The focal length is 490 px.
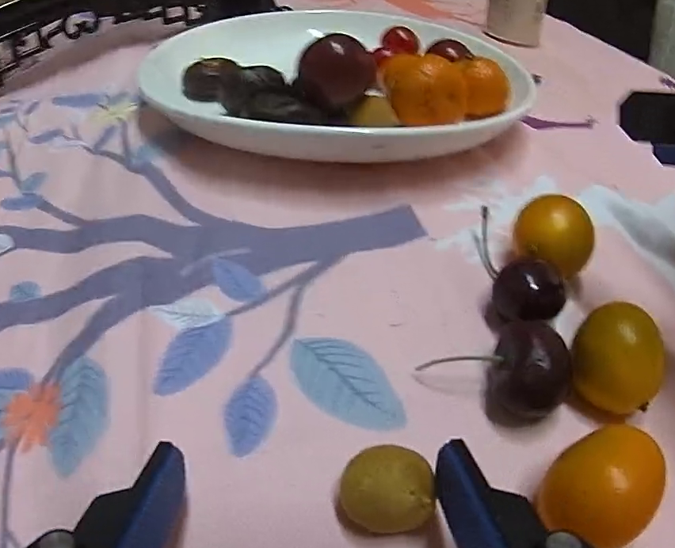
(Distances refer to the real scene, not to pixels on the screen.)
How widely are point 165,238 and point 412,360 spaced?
0.382 ft

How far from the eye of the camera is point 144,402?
14.3cm

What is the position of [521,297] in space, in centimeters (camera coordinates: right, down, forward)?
(6.4, 0.7, 16.2)

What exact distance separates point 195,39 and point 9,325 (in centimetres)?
26.1

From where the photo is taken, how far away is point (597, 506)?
0.097 m

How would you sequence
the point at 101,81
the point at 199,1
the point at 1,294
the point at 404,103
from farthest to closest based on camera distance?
the point at 199,1, the point at 101,81, the point at 404,103, the point at 1,294

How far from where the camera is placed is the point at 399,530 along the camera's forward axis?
4.29 inches

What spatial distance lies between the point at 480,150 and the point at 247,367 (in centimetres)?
19.1

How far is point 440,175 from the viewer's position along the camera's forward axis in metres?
0.247

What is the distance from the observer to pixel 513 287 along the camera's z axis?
6.44 inches

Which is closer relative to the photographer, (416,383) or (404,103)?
(416,383)

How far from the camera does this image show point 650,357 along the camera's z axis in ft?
0.429

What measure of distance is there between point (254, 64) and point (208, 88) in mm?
79

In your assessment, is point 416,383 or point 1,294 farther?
point 1,294

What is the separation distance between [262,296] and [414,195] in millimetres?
96

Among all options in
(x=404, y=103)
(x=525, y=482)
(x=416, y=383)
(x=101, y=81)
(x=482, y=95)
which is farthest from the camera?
(x=101, y=81)

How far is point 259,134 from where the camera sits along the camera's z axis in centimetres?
20.8

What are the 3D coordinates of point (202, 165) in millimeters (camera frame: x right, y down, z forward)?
(-69, -57, 243)

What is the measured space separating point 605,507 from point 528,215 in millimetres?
120

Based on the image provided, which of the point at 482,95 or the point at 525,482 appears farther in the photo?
the point at 482,95

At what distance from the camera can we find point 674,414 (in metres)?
0.143

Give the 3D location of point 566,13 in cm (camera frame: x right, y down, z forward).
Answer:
(95.3, -109.8, 165.5)

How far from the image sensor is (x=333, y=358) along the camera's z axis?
161 millimetres
